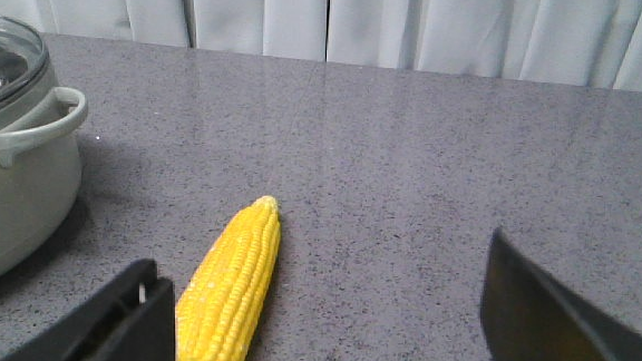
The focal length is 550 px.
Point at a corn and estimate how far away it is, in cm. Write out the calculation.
Location: (220, 306)
Edges: (187, 286), (260, 310)
Size in pixels = √((260 - 187)² + (310 - 286)²) = 77 px
True size ≈ 4.9 cm
Depth = focal length · true size / size in pixels = 550 · 4.9 / 77 = 35.0 cm
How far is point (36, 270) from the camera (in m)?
0.413
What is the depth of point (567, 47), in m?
0.716
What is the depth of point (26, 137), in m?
0.347
